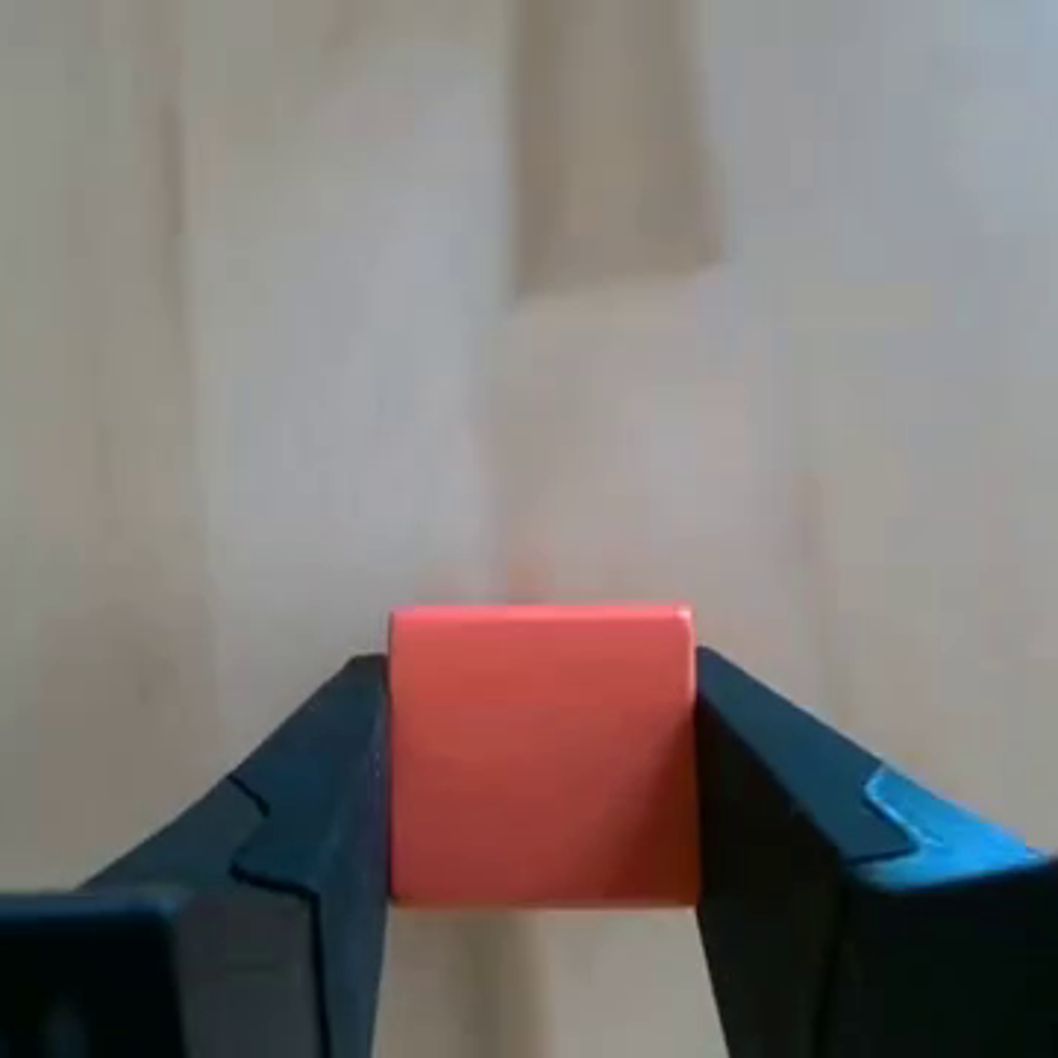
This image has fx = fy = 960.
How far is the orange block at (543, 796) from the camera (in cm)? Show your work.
True span ≈ 2.8 cm
Edges: (543, 606), (543, 903)
Apparent span = 903 − 606 = 297 px
Depth = focal length × true span ÷ apparent span = 960 × 2.8 ÷ 297 = 9.1 cm
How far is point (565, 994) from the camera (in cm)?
12.7
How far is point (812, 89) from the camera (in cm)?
13.4
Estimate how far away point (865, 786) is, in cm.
7.3
